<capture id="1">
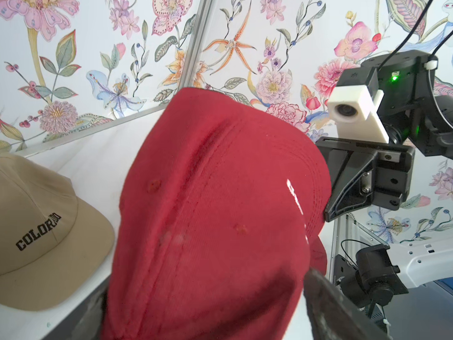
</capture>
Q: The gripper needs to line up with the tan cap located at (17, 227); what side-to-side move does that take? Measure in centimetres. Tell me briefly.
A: That's 27.9 centimetres to the left.
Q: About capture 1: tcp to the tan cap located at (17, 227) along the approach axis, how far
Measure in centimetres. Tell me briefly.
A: Roughly 16.2 centimetres ahead of the tips.
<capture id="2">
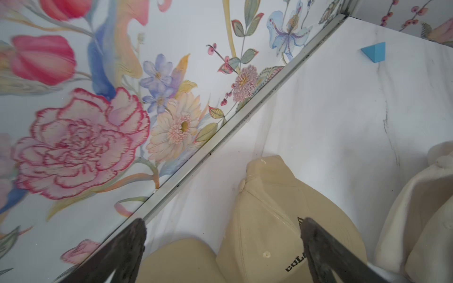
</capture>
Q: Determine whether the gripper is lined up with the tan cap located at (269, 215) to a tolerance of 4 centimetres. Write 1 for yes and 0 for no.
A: 0
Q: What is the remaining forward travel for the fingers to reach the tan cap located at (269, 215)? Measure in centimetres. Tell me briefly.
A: 6.0 centimetres more.
